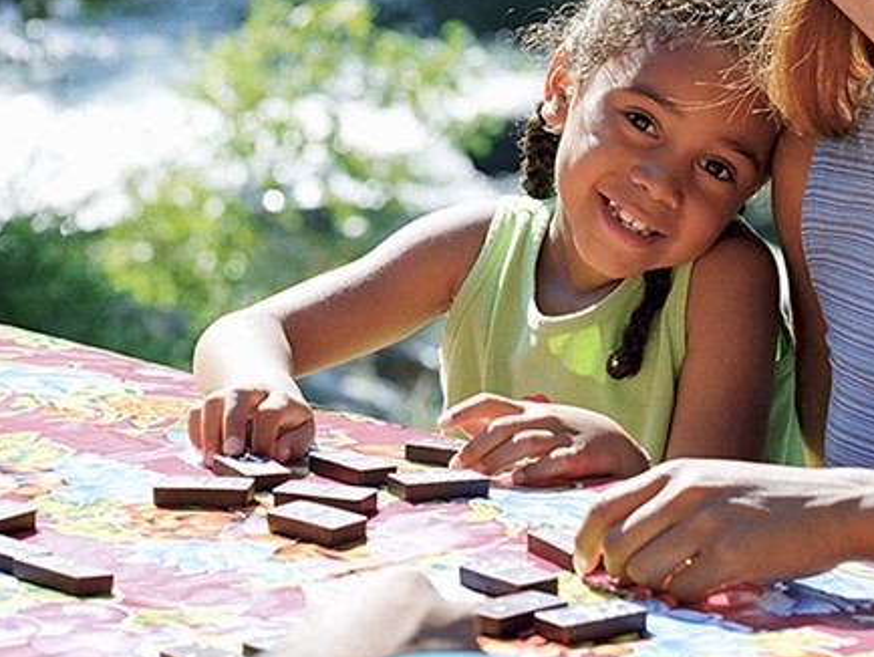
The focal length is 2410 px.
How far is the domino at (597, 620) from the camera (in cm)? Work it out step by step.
Edges: (534, 630), (647, 617)
Actual span ≈ 8.9 cm
Apparent span = √((647 - 534)² + (630 - 617)²) = 114 px
Distance = focal length · actual span / apparent span = 2410 · 8.9 / 114 = 188.1 cm
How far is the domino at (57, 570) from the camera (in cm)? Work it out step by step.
Edges: (13, 562), (113, 589)
Actual span ≈ 8.4 cm
Apparent span = √((113 - 13)² + (589 - 562)²) = 104 px
Distance = focal length · actual span / apparent span = 2410 · 8.4 / 104 = 194.7 cm
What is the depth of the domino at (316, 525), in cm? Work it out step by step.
Edges: (267, 511), (366, 535)
Actual span ≈ 9.0 cm
Apparent span = √((366 - 267)² + (535 - 511)²) = 102 px
Distance = focal length · actual span / apparent span = 2410 · 9.0 / 102 = 212.6 cm
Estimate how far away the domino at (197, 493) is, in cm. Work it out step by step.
Edges: (152, 493), (254, 493)
Actual span ≈ 9.5 cm
Apparent span = 254 - 152 = 102 px
Distance = focal length · actual span / apparent span = 2410 · 9.5 / 102 = 224.5 cm
